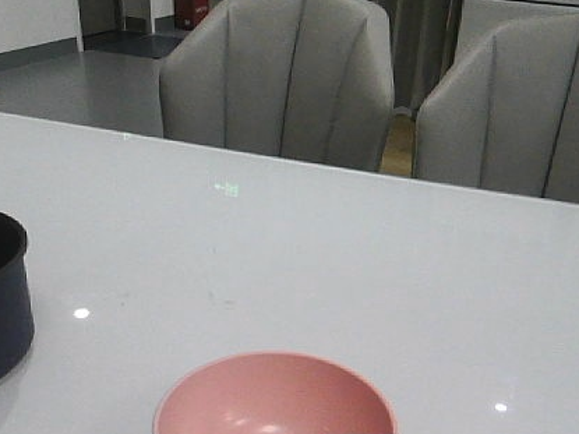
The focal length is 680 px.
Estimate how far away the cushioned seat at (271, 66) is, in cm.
134.2
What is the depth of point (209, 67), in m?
1.377
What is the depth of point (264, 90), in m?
1.410
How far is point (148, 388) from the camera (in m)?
0.494
